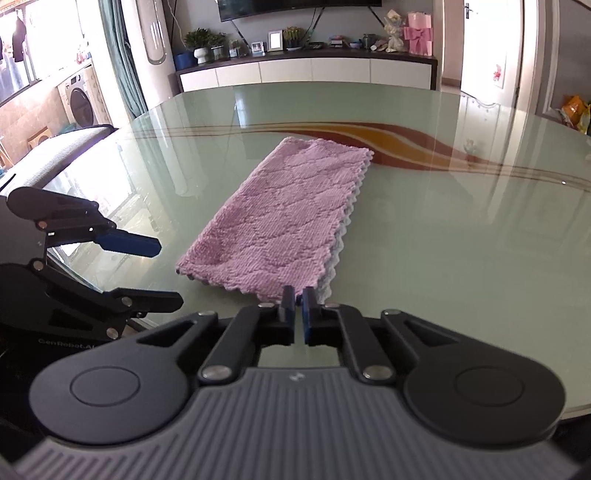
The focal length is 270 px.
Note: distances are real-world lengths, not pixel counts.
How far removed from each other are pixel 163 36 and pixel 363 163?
7.851 ft

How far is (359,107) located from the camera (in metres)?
0.46

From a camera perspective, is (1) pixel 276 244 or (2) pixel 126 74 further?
(2) pixel 126 74

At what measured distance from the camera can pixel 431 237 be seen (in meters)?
0.21

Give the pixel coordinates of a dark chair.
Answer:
(62, 151)

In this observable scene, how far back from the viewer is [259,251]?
0.20 meters

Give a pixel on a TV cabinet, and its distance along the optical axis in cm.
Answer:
(306, 70), 156.2 cm

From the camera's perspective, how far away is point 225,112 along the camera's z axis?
523 mm

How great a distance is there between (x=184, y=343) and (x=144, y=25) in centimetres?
245.9

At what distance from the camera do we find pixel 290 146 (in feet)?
1.05

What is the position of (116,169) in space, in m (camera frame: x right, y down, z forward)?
(-0.312, -0.098, 0.392)

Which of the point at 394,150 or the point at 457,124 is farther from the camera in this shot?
the point at 457,124

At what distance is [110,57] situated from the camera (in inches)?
62.29

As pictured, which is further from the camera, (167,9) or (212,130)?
(167,9)

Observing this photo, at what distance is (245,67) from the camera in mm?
1662

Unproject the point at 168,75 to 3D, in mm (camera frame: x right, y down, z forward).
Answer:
(-1101, -1287, 1888)

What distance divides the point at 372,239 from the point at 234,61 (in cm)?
197.8

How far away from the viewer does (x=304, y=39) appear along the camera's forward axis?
1681 millimetres

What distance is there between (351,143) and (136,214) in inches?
11.26
